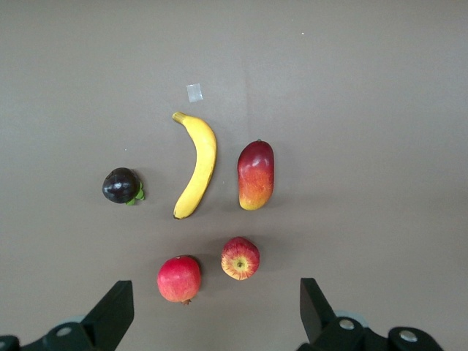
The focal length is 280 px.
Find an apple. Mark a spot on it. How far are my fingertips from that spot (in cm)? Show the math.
Where the fingertips would meet: pixel (218, 285), depth ≈ 16.4 cm
Apple: pixel (239, 255), depth ≈ 48.4 cm
Forward = object depth - fingertip depth = 48.4 - 16.4 = 32.0 cm
Right of the fingertips ≈ 1.6 cm
Down from the fingertips ≈ 6.9 cm
Total distance = √(forward² + right² + down²) = √(32.0² + 1.6² + 6.9²) = 32.8 cm
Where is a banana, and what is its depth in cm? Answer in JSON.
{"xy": [203, 138], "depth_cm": 48.4}
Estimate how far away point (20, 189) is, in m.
0.528
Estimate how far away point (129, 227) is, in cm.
53.7
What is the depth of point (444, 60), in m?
0.487
